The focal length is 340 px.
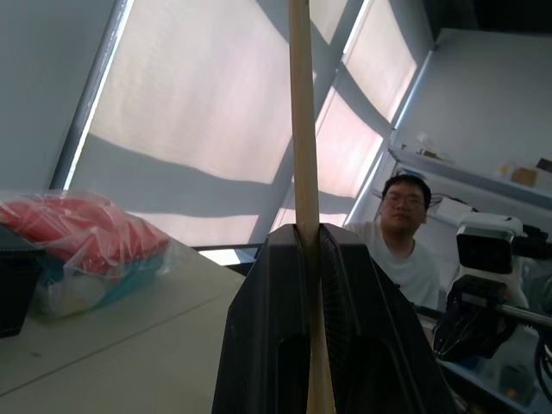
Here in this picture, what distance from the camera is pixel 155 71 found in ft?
3.297

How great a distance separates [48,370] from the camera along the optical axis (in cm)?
32.2

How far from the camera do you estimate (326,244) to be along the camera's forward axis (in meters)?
0.082

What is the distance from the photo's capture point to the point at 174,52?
3.368 feet

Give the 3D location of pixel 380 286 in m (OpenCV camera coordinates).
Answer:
(0.021, 0.015, 0.067)

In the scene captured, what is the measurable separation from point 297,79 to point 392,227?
1256 millimetres

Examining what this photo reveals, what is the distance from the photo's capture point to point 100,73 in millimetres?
886

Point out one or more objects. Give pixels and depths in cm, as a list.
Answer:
- person [401, 233]: 126.2 cm

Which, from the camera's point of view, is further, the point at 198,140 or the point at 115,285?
the point at 198,140

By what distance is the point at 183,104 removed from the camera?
3.721 feet

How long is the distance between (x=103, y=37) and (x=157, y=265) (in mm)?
659

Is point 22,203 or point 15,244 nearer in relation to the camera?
point 15,244

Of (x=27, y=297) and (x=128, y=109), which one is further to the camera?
(x=128, y=109)

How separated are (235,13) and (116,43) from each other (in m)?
0.454

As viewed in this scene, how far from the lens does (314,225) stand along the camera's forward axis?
9.3 centimetres

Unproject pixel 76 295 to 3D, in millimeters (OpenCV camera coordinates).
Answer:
(-227, 98, 388)

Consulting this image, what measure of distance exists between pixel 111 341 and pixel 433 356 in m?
0.418

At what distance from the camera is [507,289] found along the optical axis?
28.5cm
